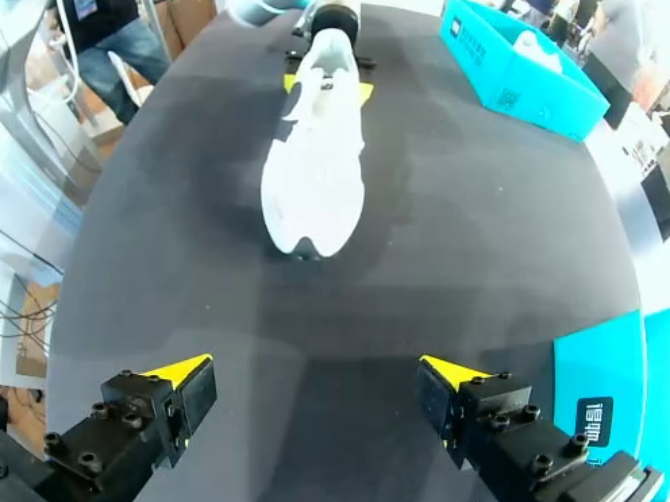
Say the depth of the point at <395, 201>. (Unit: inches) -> 12.8
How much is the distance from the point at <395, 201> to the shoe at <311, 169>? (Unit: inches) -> 4.7
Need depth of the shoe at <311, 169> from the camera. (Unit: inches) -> 9.8
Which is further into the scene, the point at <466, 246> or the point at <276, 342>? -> point at <466, 246>
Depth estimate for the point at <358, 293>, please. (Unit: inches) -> 11.0
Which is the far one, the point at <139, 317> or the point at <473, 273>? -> point at <473, 273>
